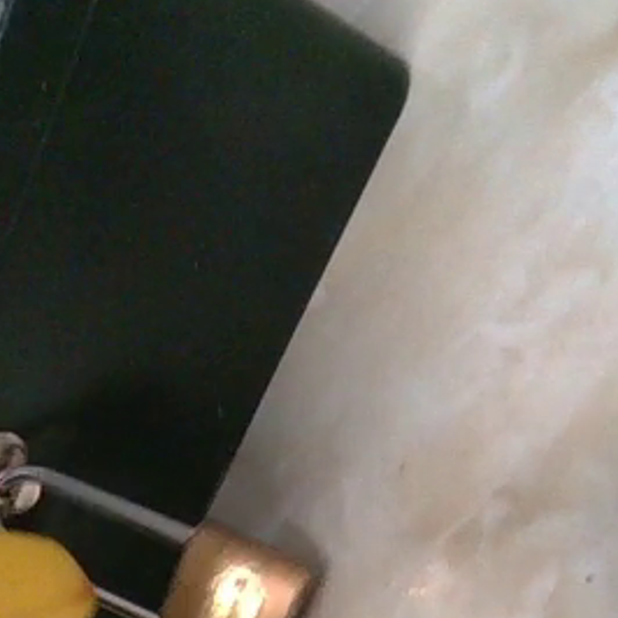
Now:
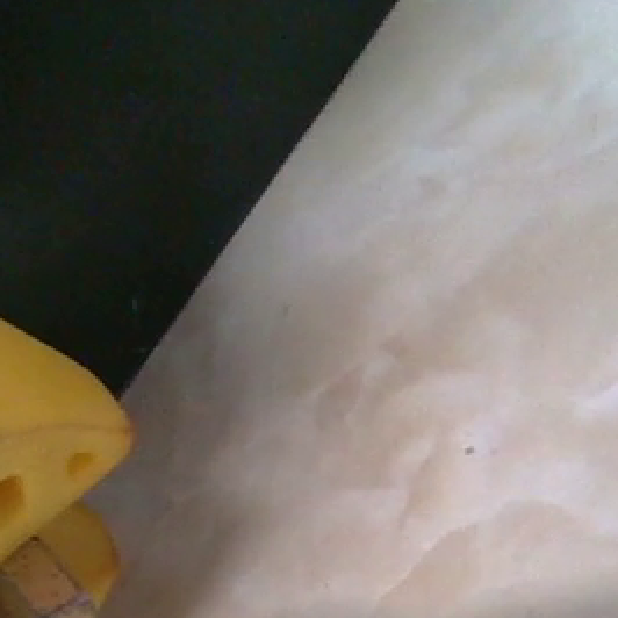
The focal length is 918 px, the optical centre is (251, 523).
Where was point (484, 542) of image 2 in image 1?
out of view
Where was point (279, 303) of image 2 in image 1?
[395, 461]
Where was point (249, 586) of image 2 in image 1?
out of view
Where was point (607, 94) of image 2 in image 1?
out of view
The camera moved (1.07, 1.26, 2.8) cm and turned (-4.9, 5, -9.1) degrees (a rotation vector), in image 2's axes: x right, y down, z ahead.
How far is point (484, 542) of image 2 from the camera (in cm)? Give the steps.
Match in image 1: out of view, so can't triangulate
Depth by eye ≈ 11.0 cm
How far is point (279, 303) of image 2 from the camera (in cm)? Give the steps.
Match in image 1: (395, 461)
Lens distortion: small
Corrected for the turn = (395, 461) rotated by (4.9, -5, 9.1) degrees = (329, 400)
Disparity in y = 400 - 303 = 97 px
Pixels from centre = 400 - 523 = -123 px
Depth = (focal length · move down - pixels from centre · move ahead) / disparity = (918 · 1.26 - (-123) · 2.8) / 97 = (1156.68 - (-344.4)) / 97 = 1501.08 / 97 = 15.5 cm
